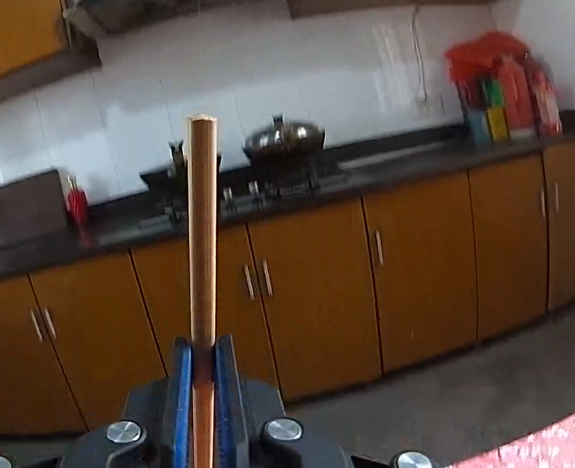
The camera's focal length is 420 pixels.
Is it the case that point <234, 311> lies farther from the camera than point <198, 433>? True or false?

true

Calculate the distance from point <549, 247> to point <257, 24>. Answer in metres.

1.56 m

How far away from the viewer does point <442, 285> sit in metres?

1.45 m

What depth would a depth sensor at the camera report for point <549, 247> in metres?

1.49 m

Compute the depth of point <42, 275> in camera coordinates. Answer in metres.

1.23 m

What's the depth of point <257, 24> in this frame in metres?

1.72 m

